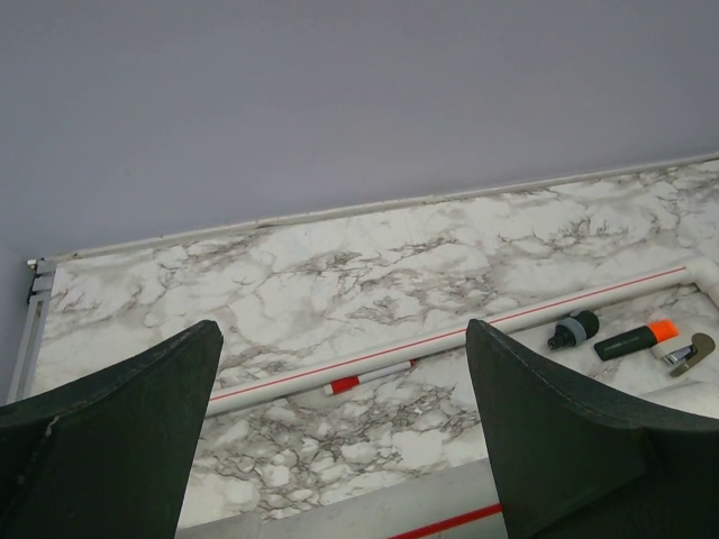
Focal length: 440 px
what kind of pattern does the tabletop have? White marble with irregular grey veining.
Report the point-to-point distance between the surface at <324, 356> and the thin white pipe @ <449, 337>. about 16.1cm
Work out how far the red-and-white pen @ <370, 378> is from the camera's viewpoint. about 53.5cm
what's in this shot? A wrist-camera view of a marble-patterned surface with a white pipe and a few small items on it, seen between two dark gripper fingers.
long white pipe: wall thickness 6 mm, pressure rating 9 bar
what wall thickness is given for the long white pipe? 6 mm
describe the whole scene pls Two dark gripper fingers reach in from the bottom over a white and grey marble-look tabletop, with a plain grey wall or panel behind it. A white pipe with a red line runs across the table, with a red and white pen-like item lying alongside it. On the right are a small black and grey part, a dark green item with an orange end, and a small metallic piece.
